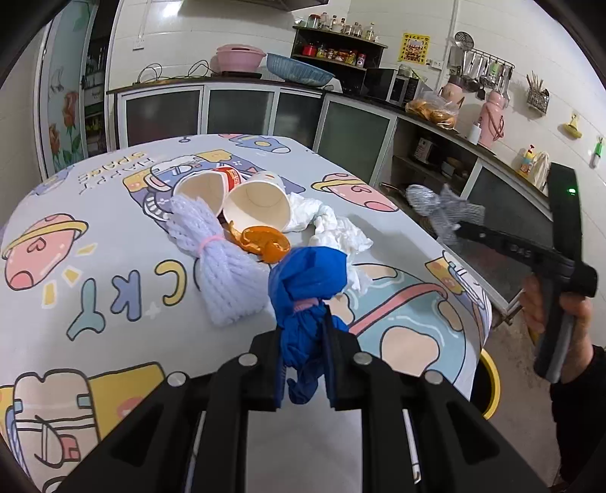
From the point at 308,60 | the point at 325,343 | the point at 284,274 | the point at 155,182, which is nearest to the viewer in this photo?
the point at 325,343

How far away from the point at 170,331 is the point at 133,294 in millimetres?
58

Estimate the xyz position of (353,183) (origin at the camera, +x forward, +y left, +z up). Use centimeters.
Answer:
(46.3, -10.7, 15.7)

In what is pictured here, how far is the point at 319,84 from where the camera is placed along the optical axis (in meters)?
1.332

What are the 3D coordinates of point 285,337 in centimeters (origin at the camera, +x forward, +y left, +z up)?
(9.8, 0.8, -3.5)

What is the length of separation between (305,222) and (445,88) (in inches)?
60.80

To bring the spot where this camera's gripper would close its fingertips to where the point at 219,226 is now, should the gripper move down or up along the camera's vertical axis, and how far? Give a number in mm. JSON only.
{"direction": "up", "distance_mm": 66}

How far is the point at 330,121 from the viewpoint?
1.471 metres

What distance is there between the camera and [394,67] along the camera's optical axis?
4.414 feet

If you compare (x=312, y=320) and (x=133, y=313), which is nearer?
(x=312, y=320)

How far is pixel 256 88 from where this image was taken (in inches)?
44.19

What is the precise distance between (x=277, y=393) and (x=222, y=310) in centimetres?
11.0

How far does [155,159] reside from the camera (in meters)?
0.386

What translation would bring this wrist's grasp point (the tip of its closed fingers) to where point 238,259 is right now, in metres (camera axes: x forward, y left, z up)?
(0.062, 0.054, 0.033)

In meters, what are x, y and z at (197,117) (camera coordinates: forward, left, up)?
(1.060, 0.607, 0.807)

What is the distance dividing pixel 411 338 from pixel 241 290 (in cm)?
16.1

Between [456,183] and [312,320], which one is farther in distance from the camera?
[456,183]

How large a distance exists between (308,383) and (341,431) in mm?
72

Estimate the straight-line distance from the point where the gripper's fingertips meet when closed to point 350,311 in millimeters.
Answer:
96

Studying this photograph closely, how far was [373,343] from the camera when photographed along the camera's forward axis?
7.42 inches

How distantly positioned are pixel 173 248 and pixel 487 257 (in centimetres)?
132.7

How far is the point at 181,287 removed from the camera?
0.192 meters

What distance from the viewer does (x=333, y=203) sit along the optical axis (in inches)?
14.82

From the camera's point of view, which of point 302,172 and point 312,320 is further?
point 302,172

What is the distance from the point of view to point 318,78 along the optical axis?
1.275 metres

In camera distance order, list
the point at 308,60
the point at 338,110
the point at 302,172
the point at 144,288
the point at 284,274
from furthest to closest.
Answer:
1. the point at 308,60
2. the point at 338,110
3. the point at 302,172
4. the point at 144,288
5. the point at 284,274

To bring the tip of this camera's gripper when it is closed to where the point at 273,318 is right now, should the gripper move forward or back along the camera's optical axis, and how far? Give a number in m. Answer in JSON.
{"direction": "forward", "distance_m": 0.061}
